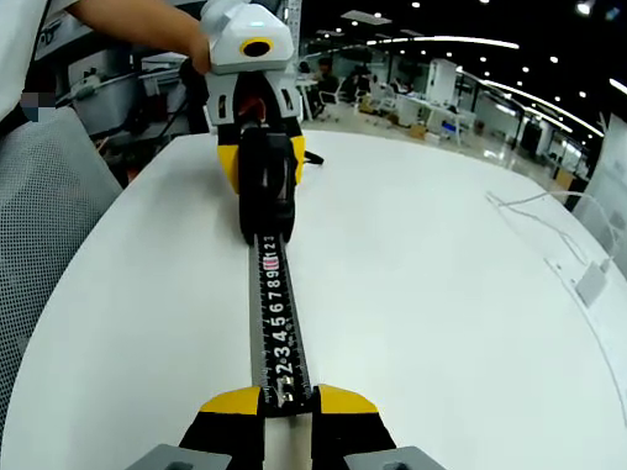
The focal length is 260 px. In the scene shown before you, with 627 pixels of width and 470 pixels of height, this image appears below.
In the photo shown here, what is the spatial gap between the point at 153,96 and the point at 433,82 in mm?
5312

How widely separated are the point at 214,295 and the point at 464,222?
0.933 ft

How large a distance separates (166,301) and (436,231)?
255 millimetres

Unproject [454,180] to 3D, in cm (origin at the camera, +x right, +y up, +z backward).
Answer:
(24.0, 9.5, -39.2)

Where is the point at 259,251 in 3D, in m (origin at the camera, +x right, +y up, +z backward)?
(-0.039, -0.012, -0.189)

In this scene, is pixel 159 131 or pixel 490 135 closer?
pixel 159 131

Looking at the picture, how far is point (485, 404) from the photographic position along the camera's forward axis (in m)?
0.11

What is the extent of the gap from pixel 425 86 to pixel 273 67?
5933 millimetres

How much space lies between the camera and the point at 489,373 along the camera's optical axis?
131 mm

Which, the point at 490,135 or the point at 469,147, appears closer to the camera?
the point at 469,147

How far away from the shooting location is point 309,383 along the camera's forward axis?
11.2 cm

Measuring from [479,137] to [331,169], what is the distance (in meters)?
5.53

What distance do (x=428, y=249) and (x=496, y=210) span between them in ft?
0.71

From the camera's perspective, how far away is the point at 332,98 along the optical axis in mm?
4332

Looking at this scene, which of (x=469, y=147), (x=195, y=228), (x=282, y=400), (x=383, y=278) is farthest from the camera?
(x=469, y=147)

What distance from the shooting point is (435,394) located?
12.1 cm

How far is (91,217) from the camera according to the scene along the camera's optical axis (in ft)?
0.80

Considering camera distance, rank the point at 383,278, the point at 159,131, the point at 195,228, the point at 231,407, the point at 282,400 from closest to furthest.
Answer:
the point at 231,407 < the point at 282,400 < the point at 383,278 < the point at 195,228 < the point at 159,131

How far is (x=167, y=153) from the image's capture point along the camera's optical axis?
409 millimetres

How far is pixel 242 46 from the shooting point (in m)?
0.17

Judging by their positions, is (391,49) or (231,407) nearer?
(231,407)

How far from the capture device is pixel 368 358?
0.14 m

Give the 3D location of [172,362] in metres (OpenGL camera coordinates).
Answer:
(-0.078, -0.070, -0.117)
